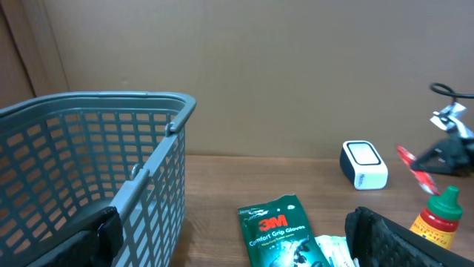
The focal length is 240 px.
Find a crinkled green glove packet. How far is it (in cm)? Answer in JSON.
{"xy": [278, 237], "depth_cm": 45.1}
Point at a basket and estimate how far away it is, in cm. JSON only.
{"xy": [81, 138], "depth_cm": 50.5}
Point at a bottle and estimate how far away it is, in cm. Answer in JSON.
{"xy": [435, 225], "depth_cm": 33.8}
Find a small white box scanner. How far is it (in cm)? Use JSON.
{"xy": [363, 164], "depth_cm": 62.6}
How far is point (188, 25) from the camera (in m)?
0.635
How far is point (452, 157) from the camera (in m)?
0.431
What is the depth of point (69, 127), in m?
0.472
